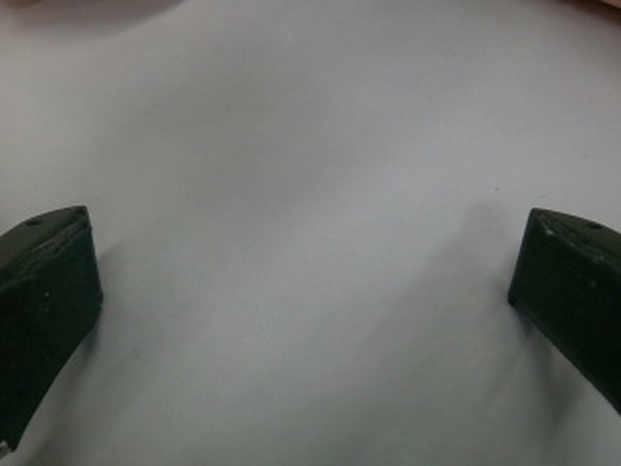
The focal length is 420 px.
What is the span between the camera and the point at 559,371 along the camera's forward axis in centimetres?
9.6

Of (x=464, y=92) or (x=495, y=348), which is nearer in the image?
(x=495, y=348)

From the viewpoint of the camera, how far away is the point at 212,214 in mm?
103

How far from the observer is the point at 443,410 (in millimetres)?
91

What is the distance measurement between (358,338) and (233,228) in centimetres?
3.9

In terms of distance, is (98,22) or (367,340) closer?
(367,340)

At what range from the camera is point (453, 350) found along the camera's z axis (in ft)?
0.31

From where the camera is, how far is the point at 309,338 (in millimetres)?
94

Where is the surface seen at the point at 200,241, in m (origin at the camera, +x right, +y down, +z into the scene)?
(-0.027, 0.002, 0.100)

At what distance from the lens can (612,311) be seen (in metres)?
0.07

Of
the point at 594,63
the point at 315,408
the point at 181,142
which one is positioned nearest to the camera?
the point at 315,408

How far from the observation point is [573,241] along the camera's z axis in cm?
7.5

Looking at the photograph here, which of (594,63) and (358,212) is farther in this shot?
(594,63)

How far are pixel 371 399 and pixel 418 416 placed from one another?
0.01m

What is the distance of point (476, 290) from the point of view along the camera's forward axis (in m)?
0.10

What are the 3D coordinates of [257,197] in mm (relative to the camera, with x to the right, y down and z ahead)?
(-14, -9, 106)

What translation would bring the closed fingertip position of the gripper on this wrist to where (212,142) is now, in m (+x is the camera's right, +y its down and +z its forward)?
(-0.022, -0.020, 0.003)

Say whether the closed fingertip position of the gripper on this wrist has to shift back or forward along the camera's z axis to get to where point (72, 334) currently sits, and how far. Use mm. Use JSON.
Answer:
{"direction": "back", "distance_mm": 35}

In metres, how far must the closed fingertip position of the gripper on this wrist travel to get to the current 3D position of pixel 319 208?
0.006

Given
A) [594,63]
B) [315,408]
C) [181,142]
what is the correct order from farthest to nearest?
[594,63], [181,142], [315,408]

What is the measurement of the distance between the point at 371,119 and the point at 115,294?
0.08 metres

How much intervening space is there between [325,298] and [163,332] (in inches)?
1.46

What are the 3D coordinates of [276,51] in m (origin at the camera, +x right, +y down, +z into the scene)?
(-0.010, -0.054, 0.125)

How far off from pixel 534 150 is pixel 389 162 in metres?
0.04

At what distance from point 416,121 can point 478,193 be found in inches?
1.03

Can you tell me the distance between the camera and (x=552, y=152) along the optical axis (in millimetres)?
120

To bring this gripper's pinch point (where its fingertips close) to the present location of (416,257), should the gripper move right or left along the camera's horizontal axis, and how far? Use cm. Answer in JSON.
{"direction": "right", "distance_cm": 2.9}
